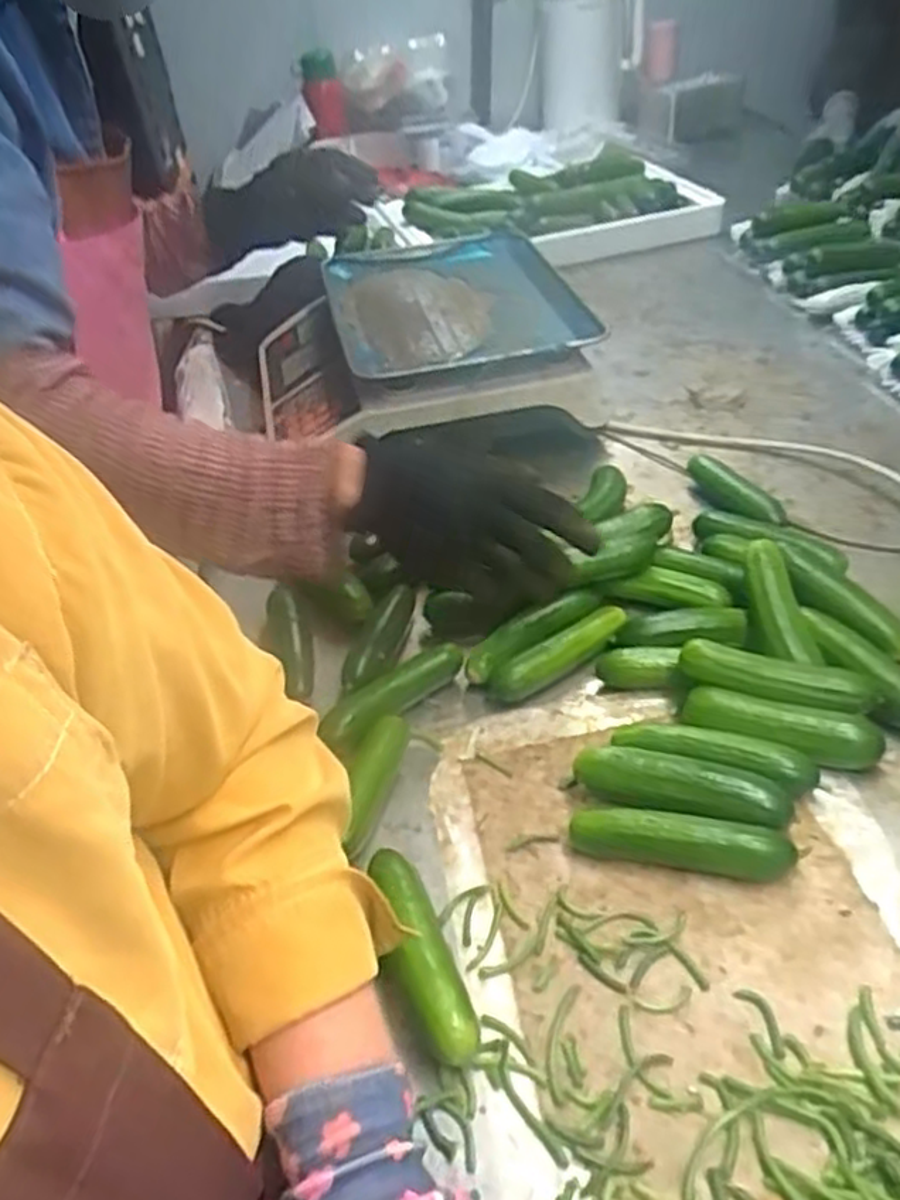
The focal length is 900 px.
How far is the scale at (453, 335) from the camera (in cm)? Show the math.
Opposite edges: (259, 350), (605, 330)
Physical size ≈ 36.5 cm
Size in the image = √((605 − 259)² + (350 − 330)²) = 347 px
Distance = focal length × physical size ÷ size in the image = 900 × 36.5 ÷ 347 = 94.7 cm
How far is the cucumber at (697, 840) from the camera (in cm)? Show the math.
Opposite edges: (568, 825), (796, 861)
Physical size ≈ 13.1 cm
Size in the image = √((796 − 568)² + (861 − 825)²) = 231 px
Distance = focal length × physical size ÷ size in the image = 900 × 13.1 ÷ 231 = 51.0 cm
